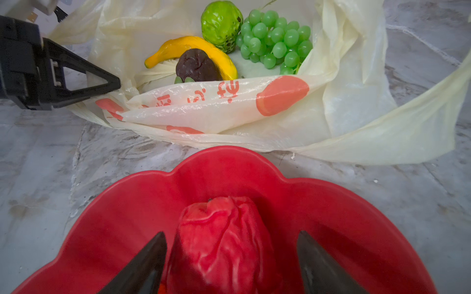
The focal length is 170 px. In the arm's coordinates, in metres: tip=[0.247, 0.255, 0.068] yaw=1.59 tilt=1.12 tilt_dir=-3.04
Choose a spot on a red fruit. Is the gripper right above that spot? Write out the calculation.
Red fruit: at (219, 224)
Going straight down, the gripper lands at: (233, 240)
Error right in the image ≈ -0.005 m
Error up in the image ≈ 0.006 m
Image right, in the arm's axes = (cos(yaw), sin(yaw)) = (cos(1.59), sin(1.59)) = (-0.019, 1.000)
Image up, in the arm's axes = (-sin(yaw), cos(yaw)) = (-1.000, -0.019)
Move = error right × image right + error up × image up = -0.005 × (-0.019, 1.000) + 0.006 × (-1.000, -0.019) = (-0.006, -0.005) m
Goal = tip + move = (0.247, 0.255) + (-0.006, -0.005) = (0.241, 0.250) m
Distance to move = √((-0.006)² + (-0.005)²) = 0.008 m
Lined up (within 0.02 m)? 0.008 < 0.02, so yes
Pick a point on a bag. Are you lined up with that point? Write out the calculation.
Bag: at (343, 76)
Going straight down, the gripper lands at: (233, 240)
Error right in the image ≈ 0.095 m
Error up in the image ≈ 0.110 m
Image right, in the arm's axes = (cos(yaw), sin(yaw)) = (cos(1.59), sin(1.59)) = (-0.019, 1.000)
Image up, in the arm's axes = (-sin(yaw), cos(yaw)) = (-1.000, -0.019)
Move = error right × image right + error up × image up = 0.095 × (-0.019, 1.000) + 0.110 × (-1.000, -0.019) = (-0.112, 0.093) m
Goal = tip + move = (0.247, 0.255) + (-0.112, 0.093) = (0.135, 0.348) m
Distance to move = √((-0.112)² + 0.093²) = 0.146 m
Lined up (within 0.02 m)? 0.146 ≥ 0.02, so no
